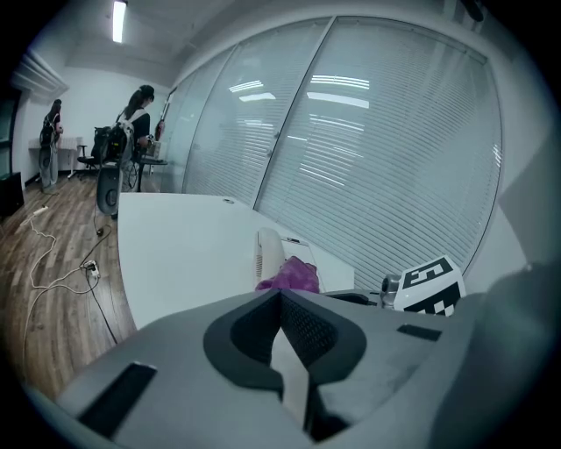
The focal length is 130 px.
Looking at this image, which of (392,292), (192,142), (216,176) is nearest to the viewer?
(392,292)

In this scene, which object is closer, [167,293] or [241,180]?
[167,293]

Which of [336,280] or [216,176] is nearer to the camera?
[336,280]

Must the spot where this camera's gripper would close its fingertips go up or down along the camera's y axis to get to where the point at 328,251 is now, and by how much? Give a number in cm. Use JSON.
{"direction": "down", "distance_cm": 7.2}

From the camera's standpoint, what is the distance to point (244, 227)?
19.77 inches

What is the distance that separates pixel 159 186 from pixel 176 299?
2.75m

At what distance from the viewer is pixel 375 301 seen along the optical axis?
0.447ft

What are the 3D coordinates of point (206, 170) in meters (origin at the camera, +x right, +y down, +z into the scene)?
(-0.620, -0.455, 0.994)

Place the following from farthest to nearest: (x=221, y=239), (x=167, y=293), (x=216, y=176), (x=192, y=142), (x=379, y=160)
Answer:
(x=192, y=142) → (x=216, y=176) → (x=379, y=160) → (x=221, y=239) → (x=167, y=293)

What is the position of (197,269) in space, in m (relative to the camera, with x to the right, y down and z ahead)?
(-0.167, 0.093, 0.237)

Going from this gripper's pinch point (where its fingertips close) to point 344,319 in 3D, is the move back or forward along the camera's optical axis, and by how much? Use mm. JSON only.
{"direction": "back", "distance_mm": 50}

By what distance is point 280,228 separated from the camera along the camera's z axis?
2.114ft

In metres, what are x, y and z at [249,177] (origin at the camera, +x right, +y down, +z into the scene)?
(-0.182, -0.279, 0.757)

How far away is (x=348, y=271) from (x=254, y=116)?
1.00 metres

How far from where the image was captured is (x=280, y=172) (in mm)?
666

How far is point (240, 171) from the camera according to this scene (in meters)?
0.79

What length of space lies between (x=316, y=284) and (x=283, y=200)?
529mm

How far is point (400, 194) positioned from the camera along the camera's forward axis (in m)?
0.41

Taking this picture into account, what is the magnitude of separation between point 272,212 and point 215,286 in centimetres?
53.7

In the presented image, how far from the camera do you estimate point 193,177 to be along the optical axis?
3.691ft

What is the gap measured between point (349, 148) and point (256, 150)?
0.50 metres

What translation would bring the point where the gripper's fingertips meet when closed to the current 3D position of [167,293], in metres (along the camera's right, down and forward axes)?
(-0.191, 0.060, 0.054)

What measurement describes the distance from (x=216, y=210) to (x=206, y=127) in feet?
3.33

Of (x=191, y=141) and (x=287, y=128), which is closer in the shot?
(x=287, y=128)

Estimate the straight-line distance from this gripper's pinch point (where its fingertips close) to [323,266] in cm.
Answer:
38.3

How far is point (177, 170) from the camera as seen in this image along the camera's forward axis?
1.35m

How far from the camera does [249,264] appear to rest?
1.042 ft
